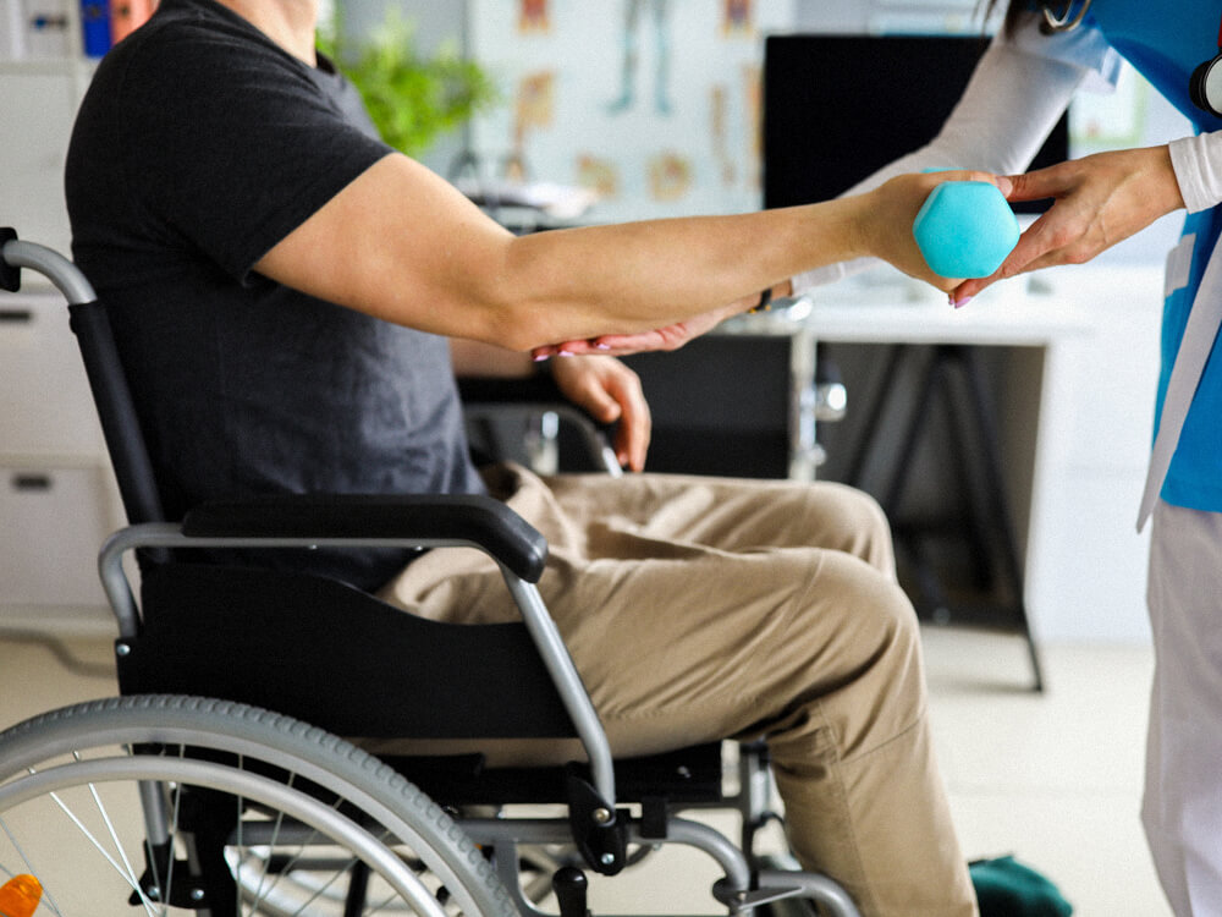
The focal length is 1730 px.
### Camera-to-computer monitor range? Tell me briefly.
Roughly 2.7 m.

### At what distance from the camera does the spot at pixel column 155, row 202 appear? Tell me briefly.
1.6 m or so.

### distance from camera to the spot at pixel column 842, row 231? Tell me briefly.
Approximately 1.5 m.

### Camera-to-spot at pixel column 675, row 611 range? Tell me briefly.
The depth is 1.6 m.

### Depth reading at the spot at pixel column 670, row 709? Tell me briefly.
It's 1.6 m away.

